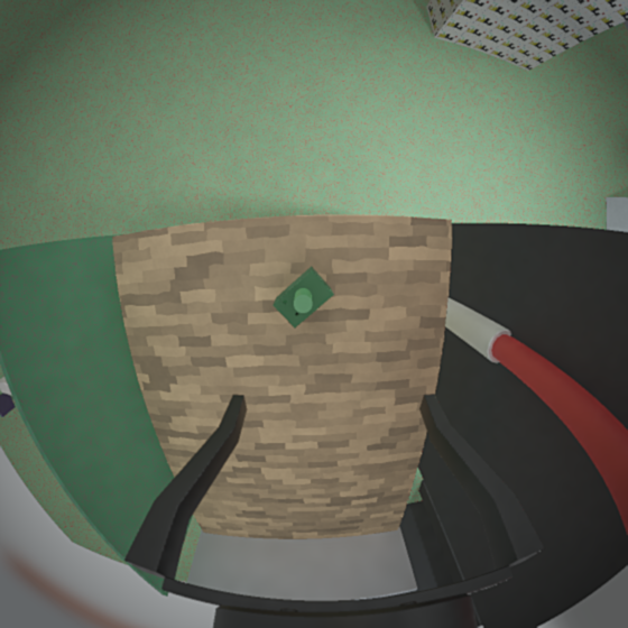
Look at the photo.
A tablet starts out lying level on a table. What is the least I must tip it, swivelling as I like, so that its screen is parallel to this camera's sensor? 16 degrees
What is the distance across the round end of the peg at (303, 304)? 3.0 centimeters
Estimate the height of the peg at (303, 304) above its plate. 5.5 centimeters
